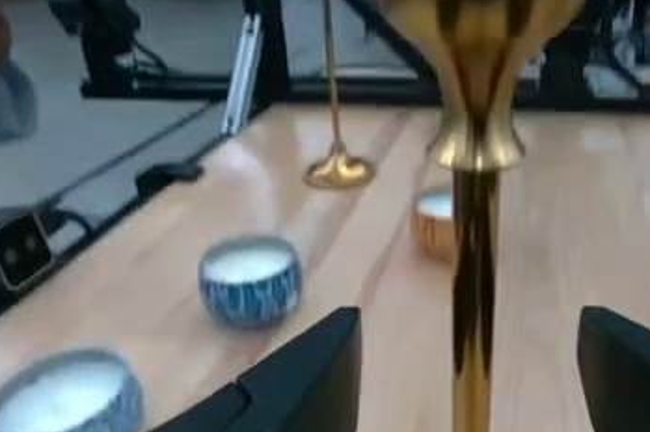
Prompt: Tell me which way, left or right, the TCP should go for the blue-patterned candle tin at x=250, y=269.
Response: I'd say left.

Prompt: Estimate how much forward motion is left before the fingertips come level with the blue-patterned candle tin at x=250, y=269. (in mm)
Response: Still 237 mm.

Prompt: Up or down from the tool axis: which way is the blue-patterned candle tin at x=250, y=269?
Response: Shift down.

